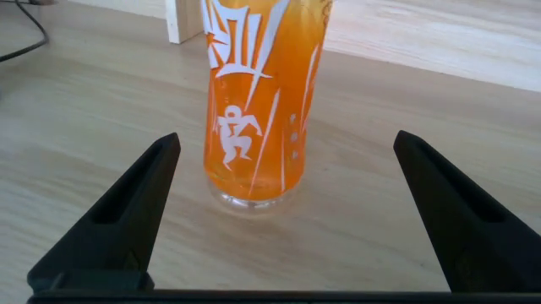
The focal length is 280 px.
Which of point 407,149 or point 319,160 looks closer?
point 407,149

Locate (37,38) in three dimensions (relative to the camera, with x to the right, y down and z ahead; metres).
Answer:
(-0.345, -0.171, 0.412)

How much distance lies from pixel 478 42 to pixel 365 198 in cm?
34.7

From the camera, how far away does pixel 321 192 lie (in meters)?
0.218

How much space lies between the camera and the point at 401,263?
0.176 meters

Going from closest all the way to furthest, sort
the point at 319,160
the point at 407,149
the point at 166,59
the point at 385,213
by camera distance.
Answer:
1. the point at 407,149
2. the point at 385,213
3. the point at 319,160
4. the point at 166,59

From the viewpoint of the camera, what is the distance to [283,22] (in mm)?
114

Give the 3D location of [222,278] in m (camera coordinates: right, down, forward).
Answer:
(-0.027, 0.073, 0.160)

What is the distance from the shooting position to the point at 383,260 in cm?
17.7

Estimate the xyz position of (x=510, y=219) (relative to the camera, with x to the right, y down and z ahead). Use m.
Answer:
(0.063, 0.018, 0.072)

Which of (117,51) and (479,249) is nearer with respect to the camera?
(479,249)

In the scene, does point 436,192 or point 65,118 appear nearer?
point 436,192

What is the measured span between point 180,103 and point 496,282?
293 mm

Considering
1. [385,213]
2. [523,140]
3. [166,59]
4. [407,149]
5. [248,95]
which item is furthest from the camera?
[166,59]

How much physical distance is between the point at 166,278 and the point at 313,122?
201 millimetres

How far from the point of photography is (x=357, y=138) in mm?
279

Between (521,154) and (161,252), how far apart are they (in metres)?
0.350

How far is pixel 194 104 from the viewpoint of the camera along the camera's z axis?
303 millimetres

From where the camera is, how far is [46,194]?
0.195 m

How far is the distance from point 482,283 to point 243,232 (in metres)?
0.137

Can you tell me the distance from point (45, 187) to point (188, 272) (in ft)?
0.423

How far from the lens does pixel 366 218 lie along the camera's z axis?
0.202 meters

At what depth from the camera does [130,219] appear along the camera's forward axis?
77 millimetres
